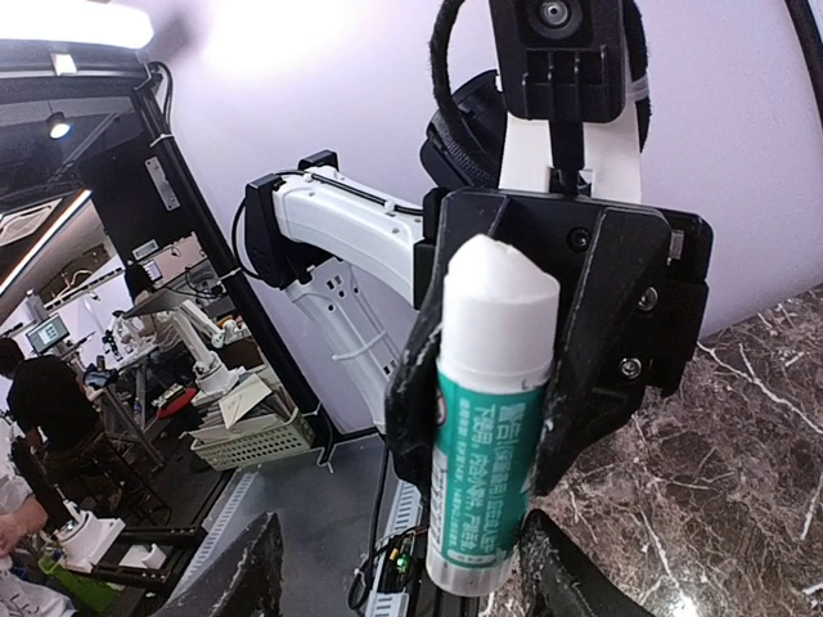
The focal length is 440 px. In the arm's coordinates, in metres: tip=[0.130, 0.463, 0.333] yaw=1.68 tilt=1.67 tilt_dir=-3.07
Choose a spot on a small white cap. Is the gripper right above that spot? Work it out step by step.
Small white cap: at (502, 301)
Where the gripper would land: (425, 568)
Error right in the picture ≈ 0.038 m
Error up in the picture ≈ -0.005 m (measured parallel to the ground, though from here the point appears above the landing spot)
Picture right, in the arm's axes = (cos(yaw), sin(yaw)) = (cos(1.68), sin(1.68)) = (-0.109, 0.994)
Picture up, in the arm's axes = (-sin(yaw), cos(yaw)) = (-0.994, -0.109)
Move = error right · picture right + error up · picture up = 0.038 · (-0.109, 0.994) + (-0.005) · (-0.994, -0.109) = (0.001, 0.038) m
New position = tip + move = (0.130, 0.463) + (0.001, 0.038) = (0.131, 0.501) m
Distance to move = √(0.001² + 0.038²) = 0.038 m
Lined up (within 0.02 m)? 0.038 ≥ 0.02, so no
